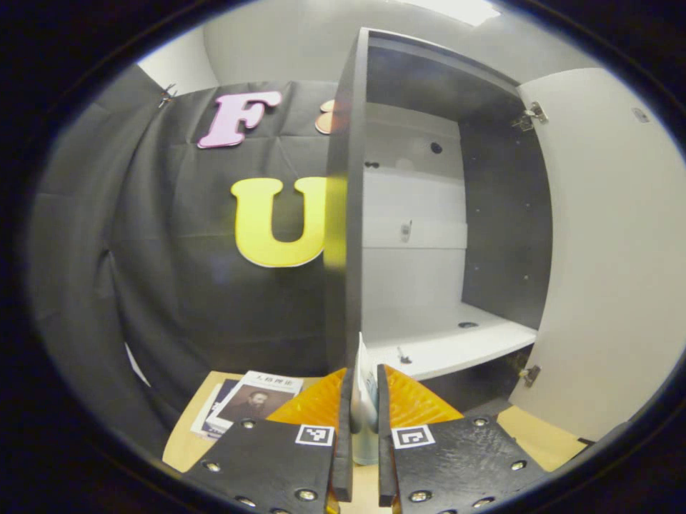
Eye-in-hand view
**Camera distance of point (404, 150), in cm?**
52 cm

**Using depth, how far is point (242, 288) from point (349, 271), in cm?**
54 cm

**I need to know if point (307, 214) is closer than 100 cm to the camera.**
Yes

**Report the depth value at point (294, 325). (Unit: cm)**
67 cm

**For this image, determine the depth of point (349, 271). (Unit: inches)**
8 in

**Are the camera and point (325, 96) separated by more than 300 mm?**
Yes

